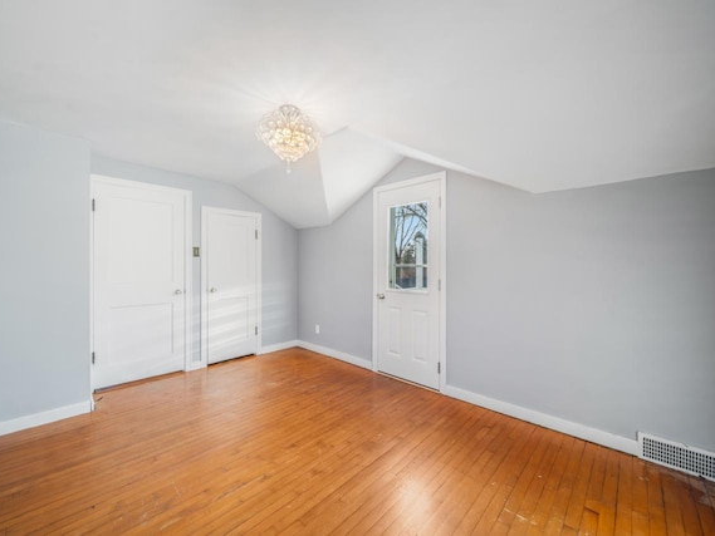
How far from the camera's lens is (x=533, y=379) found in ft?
8.31

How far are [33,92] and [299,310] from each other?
362 cm

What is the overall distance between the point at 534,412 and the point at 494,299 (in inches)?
38.7

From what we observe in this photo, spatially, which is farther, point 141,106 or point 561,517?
point 141,106

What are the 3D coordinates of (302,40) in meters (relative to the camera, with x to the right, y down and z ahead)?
(-0.27, -1.10, 1.47)

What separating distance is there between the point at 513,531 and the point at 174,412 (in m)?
2.70

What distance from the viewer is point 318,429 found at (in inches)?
95.5

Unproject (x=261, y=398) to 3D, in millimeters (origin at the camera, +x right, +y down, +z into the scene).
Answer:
(-931, 1278, 2984)

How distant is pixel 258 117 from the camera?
2290mm

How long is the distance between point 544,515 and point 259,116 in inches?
120

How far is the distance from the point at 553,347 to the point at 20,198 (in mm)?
4406

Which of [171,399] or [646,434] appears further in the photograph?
[171,399]

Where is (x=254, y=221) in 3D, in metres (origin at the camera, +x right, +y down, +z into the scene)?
(-1.47, -0.67, 4.36)

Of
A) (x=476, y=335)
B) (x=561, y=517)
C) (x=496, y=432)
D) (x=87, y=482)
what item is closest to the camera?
(x=561, y=517)

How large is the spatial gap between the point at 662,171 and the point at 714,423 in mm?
1621

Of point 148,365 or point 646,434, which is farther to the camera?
point 148,365

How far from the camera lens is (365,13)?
1266 mm

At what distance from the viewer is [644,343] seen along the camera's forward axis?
6.81 feet

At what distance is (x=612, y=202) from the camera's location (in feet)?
7.17

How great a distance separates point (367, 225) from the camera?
12.7 ft

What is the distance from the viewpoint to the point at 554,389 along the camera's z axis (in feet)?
7.96

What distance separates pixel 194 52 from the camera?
1569 millimetres

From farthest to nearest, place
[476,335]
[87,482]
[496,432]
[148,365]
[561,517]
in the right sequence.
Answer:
[148,365] > [476,335] > [496,432] > [87,482] > [561,517]
